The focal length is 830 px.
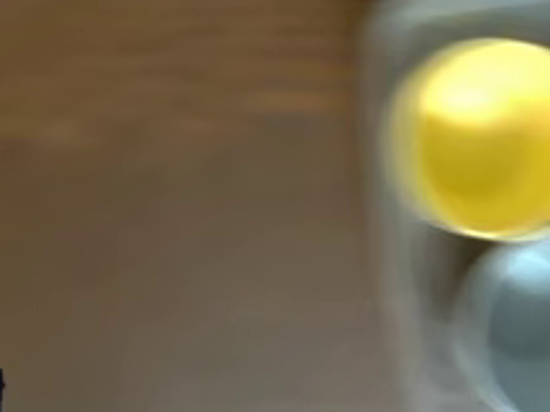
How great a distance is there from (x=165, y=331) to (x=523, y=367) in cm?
17.5

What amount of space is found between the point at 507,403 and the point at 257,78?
19.3 cm

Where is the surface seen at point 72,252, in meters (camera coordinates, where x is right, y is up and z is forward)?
(-0.101, -0.022, 0.420)

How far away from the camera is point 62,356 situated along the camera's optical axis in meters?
0.42

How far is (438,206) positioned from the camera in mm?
314

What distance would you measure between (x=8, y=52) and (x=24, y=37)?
0.037 ft

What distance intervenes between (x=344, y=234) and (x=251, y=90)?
84mm

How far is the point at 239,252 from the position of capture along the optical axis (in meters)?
0.41

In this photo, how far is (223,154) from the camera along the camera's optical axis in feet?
1.36

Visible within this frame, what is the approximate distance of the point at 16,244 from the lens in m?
0.42

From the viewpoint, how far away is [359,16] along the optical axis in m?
0.41

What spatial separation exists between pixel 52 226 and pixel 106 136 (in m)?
0.05

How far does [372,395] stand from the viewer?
16.17 inches

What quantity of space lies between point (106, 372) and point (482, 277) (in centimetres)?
19.6

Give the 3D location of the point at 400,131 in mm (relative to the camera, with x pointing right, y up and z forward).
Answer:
(47, 29, 315)

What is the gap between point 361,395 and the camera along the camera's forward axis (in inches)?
16.18

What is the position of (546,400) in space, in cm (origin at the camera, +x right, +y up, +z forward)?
(10.1, -7.2, 32.1)

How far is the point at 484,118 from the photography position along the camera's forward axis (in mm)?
327
